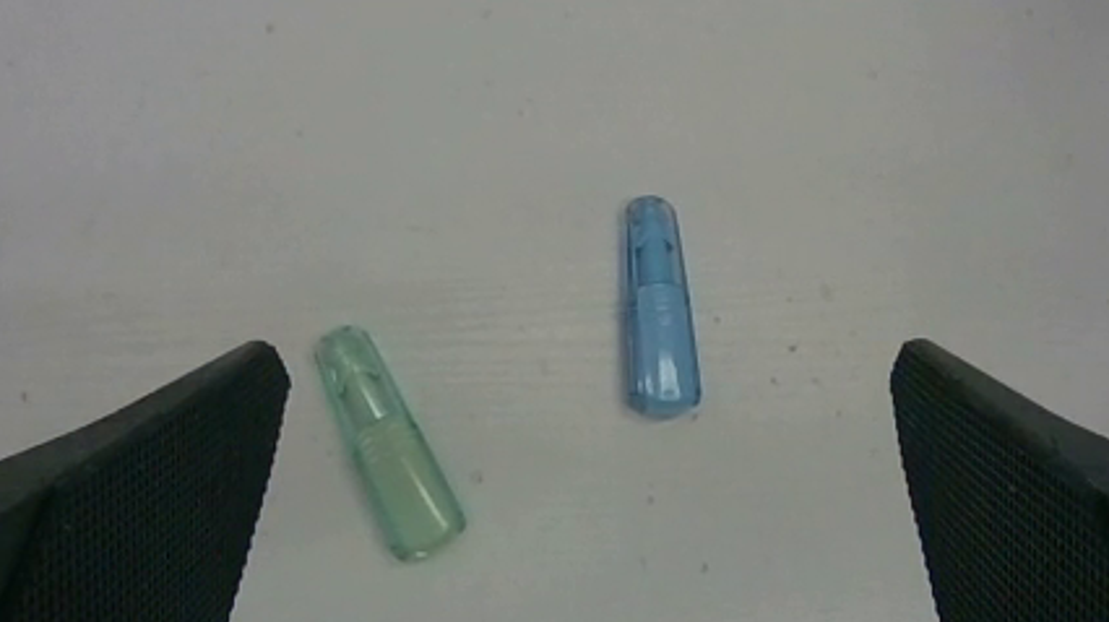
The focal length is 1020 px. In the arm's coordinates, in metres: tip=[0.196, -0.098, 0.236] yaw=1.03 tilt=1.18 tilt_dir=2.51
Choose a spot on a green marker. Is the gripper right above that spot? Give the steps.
Green marker: pixel (404, 485)
Going straight down, the gripper lands at: (462, 513)
Error right in the picture: about -0.020 m
Error up in the picture: about 0.009 m
Picture right, in the arm's axes = (cos(yaw), sin(yaw)) = (cos(1.03), sin(1.03)) = (0.515, 0.857)
Picture up, in the arm's axes = (-sin(yaw), cos(yaw)) = (-0.857, 0.515)
Move = error right * picture right + error up * picture up = -0.020 * (0.515, 0.857) + 0.009 * (-0.857, 0.515) = (-0.018, -0.013) m
New position = tip + move = (0.196, -0.098) + (-0.018, -0.013) = (0.178, -0.111) m
Length of the move = sqrt((-0.018)^2 + (-0.013)^2) = 0.022 m
Lined up (within 0.02 m)? 0.022 >= 0.02, so no
